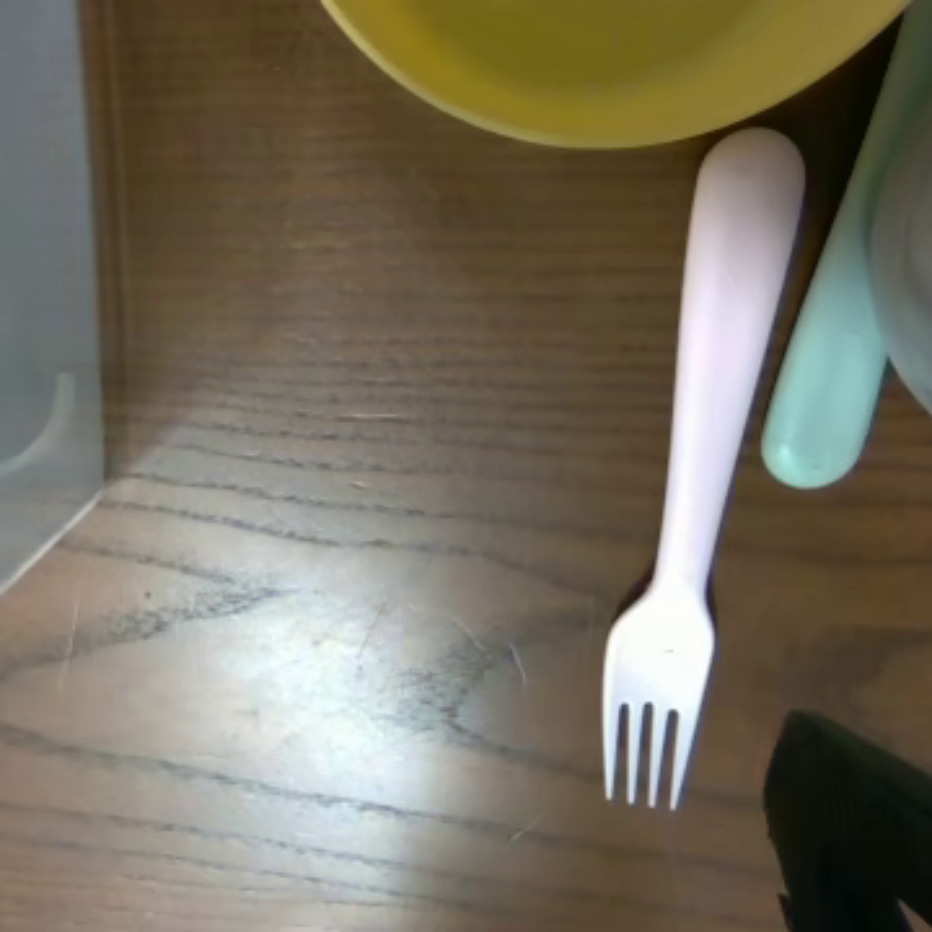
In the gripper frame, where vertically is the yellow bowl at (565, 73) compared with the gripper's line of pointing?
That's 7.2 cm up, gripper frame.
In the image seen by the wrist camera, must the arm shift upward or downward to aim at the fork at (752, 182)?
Needs to go up.
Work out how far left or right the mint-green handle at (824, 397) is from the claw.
10.2 cm to the right to line up with the mint-green handle at (824, 397).
